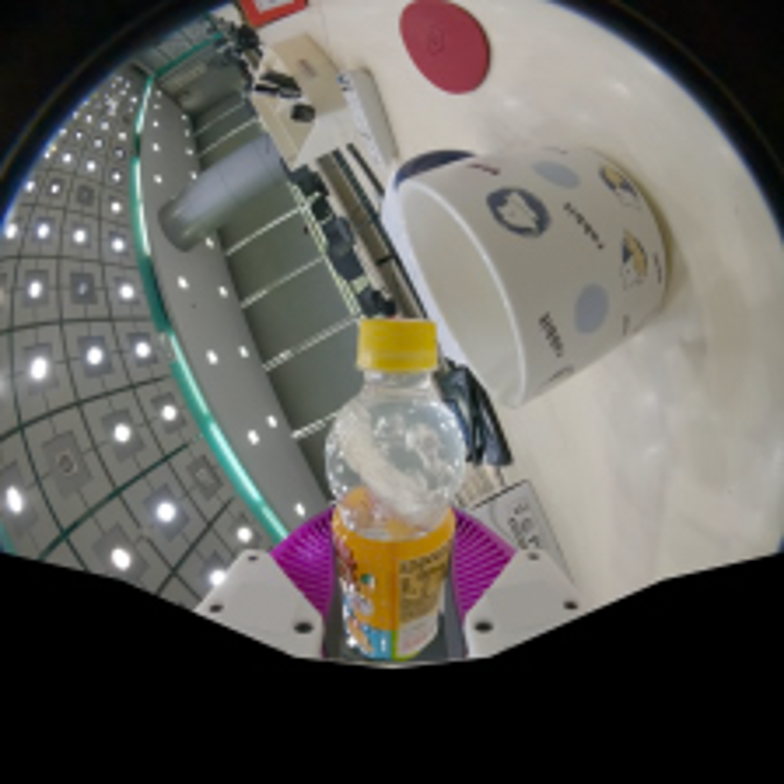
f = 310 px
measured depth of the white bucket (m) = 0.062
